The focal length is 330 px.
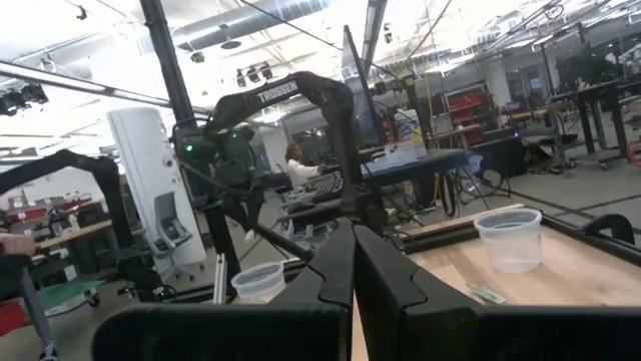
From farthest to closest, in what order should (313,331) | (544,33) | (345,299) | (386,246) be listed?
(544,33) > (386,246) > (345,299) > (313,331)

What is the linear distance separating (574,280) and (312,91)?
576 mm

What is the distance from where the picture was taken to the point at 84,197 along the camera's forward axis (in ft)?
12.138

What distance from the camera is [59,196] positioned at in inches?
143.50

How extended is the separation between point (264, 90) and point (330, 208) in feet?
2.254

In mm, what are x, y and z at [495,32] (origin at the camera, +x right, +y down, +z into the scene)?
(2246, -1938, 4170)

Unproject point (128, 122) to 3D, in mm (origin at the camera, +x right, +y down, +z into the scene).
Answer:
(-2078, -645, 3483)

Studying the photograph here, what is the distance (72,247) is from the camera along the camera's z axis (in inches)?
135.68

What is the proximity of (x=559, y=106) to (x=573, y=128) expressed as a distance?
1.011 feet

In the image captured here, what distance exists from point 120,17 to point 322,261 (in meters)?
4.030

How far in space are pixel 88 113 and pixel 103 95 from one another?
33.7 cm

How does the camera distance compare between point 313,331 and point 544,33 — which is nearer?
point 313,331

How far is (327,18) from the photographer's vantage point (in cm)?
377.0

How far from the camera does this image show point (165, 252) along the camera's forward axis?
3.520m

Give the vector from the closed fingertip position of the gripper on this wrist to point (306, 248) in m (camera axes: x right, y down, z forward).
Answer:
(-0.046, 0.143, 0.697)

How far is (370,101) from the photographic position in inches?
55.60

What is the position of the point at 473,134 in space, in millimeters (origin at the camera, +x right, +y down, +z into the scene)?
(1948, -614, 4163)

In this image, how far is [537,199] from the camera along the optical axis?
128.67 inches

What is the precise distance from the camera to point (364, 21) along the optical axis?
3.902m

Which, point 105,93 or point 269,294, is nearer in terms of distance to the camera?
point 269,294

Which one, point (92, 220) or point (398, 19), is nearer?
point (92, 220)

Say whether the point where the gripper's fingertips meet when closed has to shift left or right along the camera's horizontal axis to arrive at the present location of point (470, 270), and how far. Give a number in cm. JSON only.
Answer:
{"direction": "right", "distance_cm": 26.4}

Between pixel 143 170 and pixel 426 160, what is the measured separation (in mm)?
3234

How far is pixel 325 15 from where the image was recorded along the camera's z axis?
12.198 ft

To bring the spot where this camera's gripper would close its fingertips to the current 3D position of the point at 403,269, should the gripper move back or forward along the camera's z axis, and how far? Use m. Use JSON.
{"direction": "back", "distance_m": 0.035}

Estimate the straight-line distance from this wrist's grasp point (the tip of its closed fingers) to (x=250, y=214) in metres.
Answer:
0.517

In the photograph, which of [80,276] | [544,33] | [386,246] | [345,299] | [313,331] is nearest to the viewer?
[313,331]
